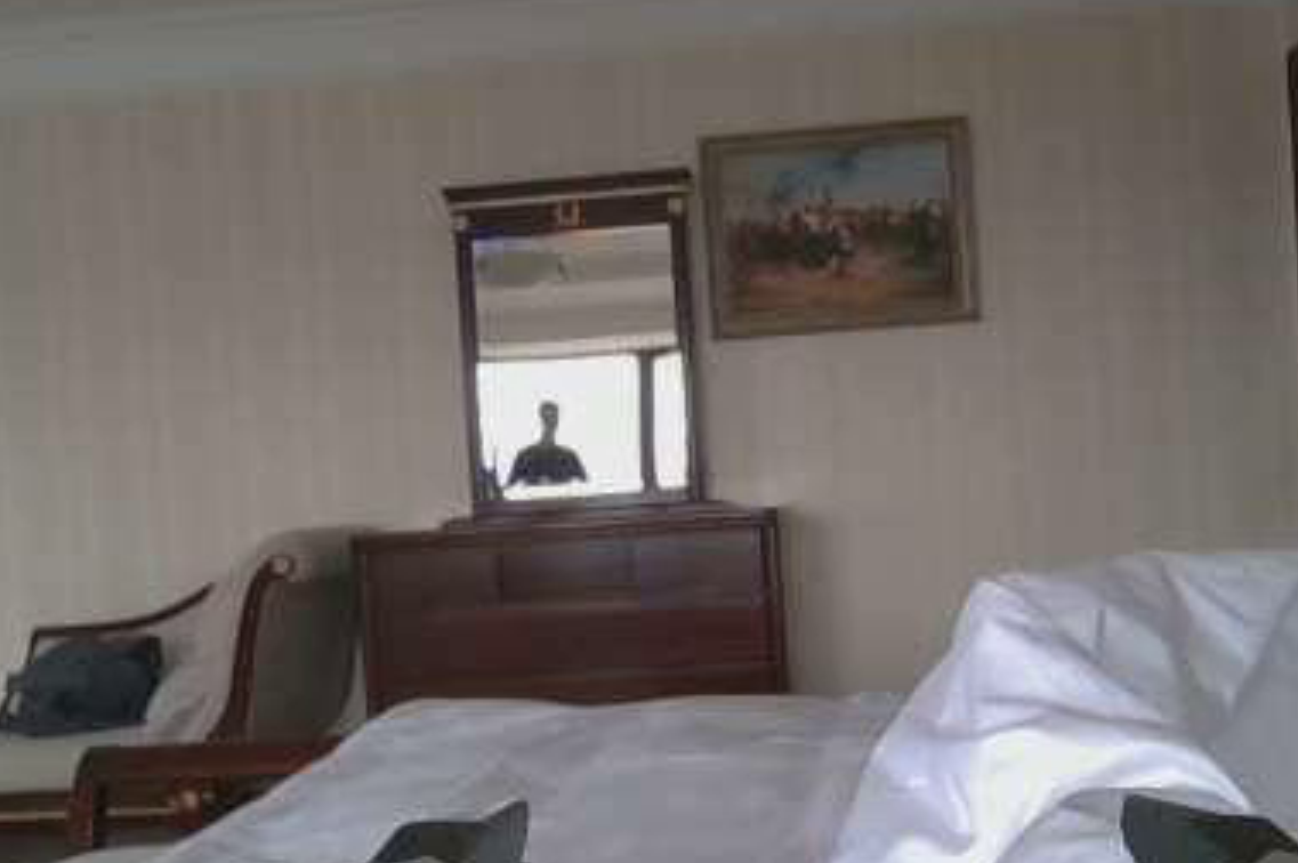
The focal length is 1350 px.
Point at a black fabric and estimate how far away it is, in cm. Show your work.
Pixel: (90, 686)
Edges: (6, 689), (157, 682)
Apparent size = √((157 - 6)² + (689 - 682)²) = 151 px
True size ≈ 40.5 cm
Distance = focal length × true size / apparent size = 1350 × 40.5 / 151 = 362.1 cm
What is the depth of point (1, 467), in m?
4.16
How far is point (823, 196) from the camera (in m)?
4.00
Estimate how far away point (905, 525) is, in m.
4.03
